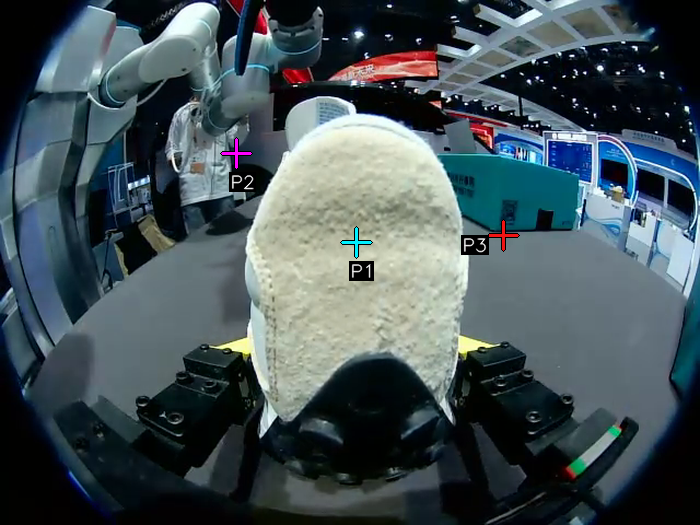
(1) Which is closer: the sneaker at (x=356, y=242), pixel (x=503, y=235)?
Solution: the sneaker at (x=356, y=242)
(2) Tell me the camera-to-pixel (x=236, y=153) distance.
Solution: 2235 mm
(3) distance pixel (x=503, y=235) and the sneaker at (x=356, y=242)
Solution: 401 mm
